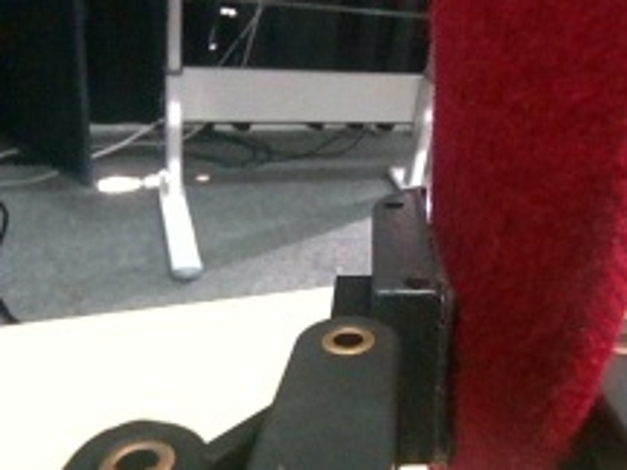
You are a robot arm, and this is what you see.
1. pixel (134, 111) vs pixel (158, 401), which is further away
pixel (134, 111)
2. From where this photo was taken, how far away is pixel (68, 300) in m?
1.40 m
3. Distance of pixel (68, 300) relative to pixel (103, 233) in m?
0.27 m
4. What is the distance between the camera and pixel (184, 62) in m?
1.74 m
5. Is the camera closer to pixel (555, 425) than to pixel (419, 158)? (Y/N)
Y
6. What's the camera depth reading for pixel (103, 233) in m?
1.63 m
